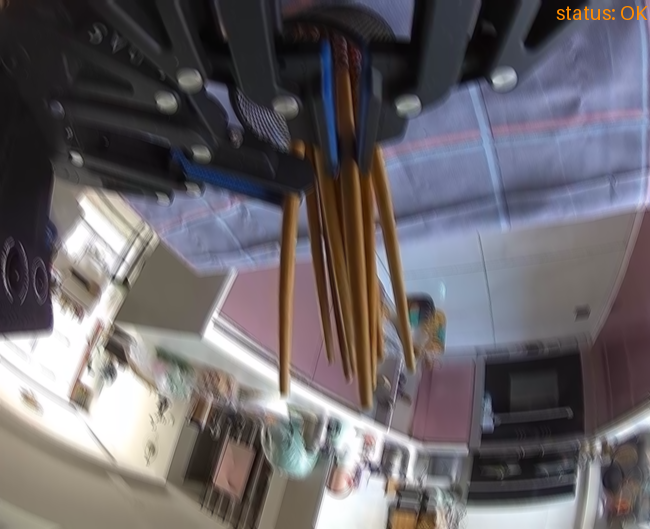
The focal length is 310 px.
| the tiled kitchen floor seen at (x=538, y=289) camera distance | 1.41 m |
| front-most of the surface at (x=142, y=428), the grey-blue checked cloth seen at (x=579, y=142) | the grey-blue checked cloth seen at (x=579, y=142) |
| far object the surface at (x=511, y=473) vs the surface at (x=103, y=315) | the surface at (x=103, y=315) |
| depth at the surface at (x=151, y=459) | 3.48 m |
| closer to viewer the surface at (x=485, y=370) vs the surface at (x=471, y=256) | the surface at (x=471, y=256) |
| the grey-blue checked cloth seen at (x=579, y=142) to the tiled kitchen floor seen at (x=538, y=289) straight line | 1.57 m |
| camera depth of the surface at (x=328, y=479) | 1.40 m |
